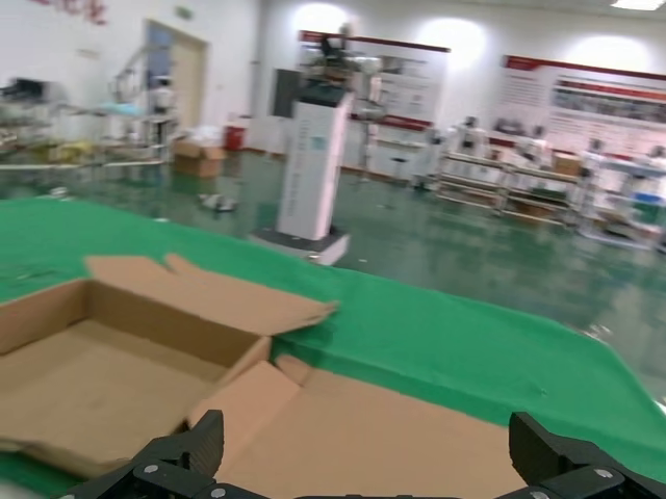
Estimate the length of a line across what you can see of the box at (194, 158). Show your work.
Actual size ≈ 61.2 cm
Edge pixels: (174, 154), (221, 164)
Size in the image = √((221 − 174)² + (164 − 154)²) = 48 px
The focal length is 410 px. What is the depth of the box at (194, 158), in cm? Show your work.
Distance from the camera = focal length × actual size ÷ size in the image = 410 × 61.2 ÷ 48 = 522.8 cm
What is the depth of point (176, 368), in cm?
44.4
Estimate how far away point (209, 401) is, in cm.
32.7
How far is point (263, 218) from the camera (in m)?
3.971
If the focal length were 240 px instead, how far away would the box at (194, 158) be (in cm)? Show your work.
Distance from the camera = focal length × actual size ÷ size in the image = 240 × 61.2 ÷ 48 = 306.0 cm
